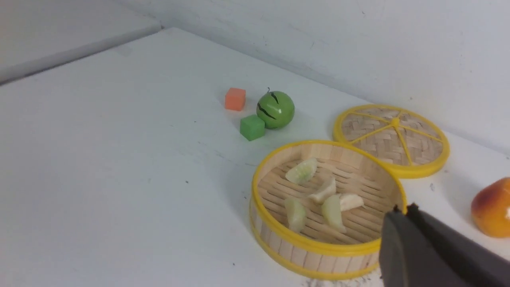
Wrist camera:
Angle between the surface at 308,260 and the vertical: 2 deg
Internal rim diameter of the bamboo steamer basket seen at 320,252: 0.213 m
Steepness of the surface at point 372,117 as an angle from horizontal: 10 deg
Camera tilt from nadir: 52 deg
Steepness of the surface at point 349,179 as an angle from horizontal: 2 deg
